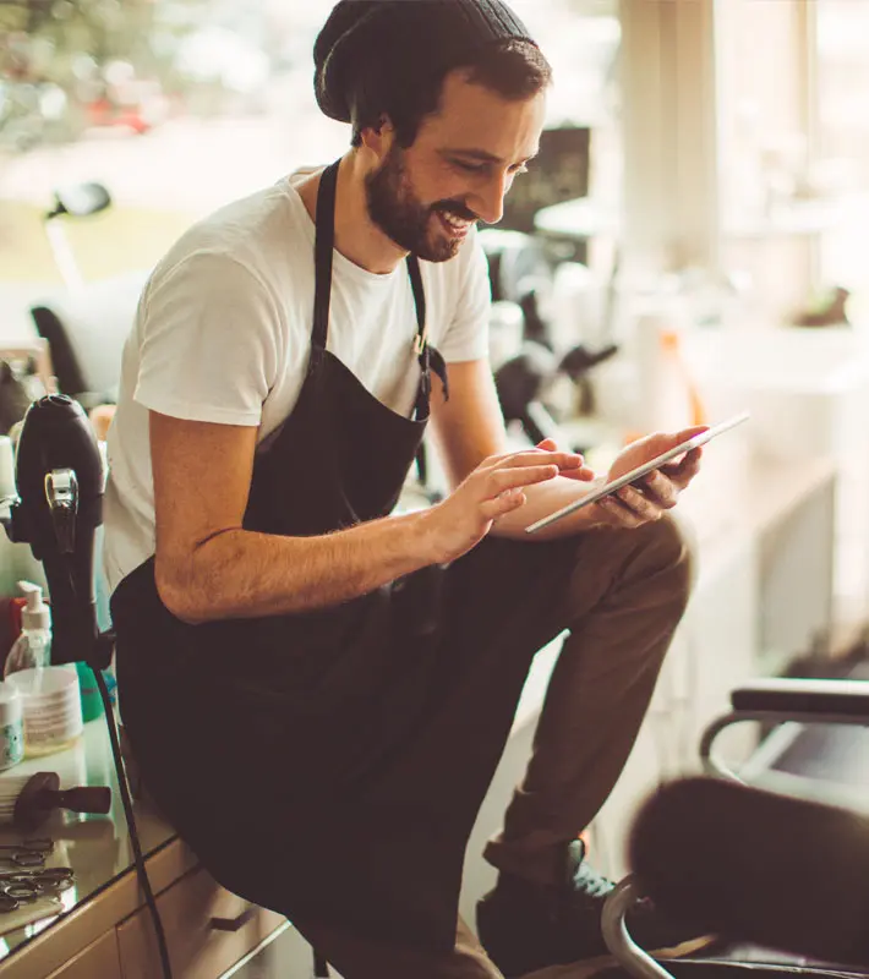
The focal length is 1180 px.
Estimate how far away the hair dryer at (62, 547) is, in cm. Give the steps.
Edges: (49, 395), (59, 663)
Physical size: about 30.4 cm
Size in pixels = sqrt((59 - 49)^2 + (663 - 395)^2) = 268 px
Depth = focal length * physical size / size in pixels = 1180 * 30.4 / 268 = 133.9 cm
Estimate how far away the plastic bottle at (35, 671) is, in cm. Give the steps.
Edges: (19, 582), (63, 749)
Physical size: about 21.3 cm
Size in pixels = sqrt((63 - 19)^2 + (749 - 582)^2) = 173 px
Depth = focal length * physical size / size in pixels = 1180 * 21.3 / 173 = 145.3 cm
